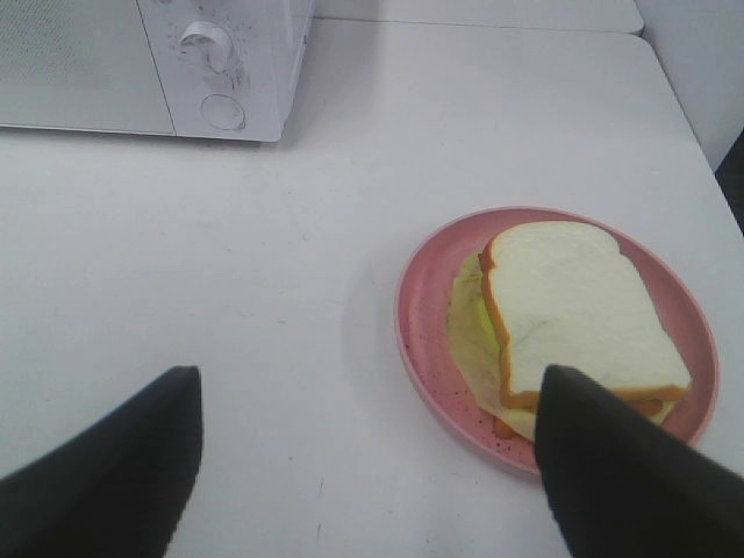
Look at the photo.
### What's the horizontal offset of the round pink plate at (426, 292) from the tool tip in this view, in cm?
For the round pink plate at (426, 292): 4.6 cm right.

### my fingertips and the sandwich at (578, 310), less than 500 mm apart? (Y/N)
Y

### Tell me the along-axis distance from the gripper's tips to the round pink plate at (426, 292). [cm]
I'd say 28.4 cm.

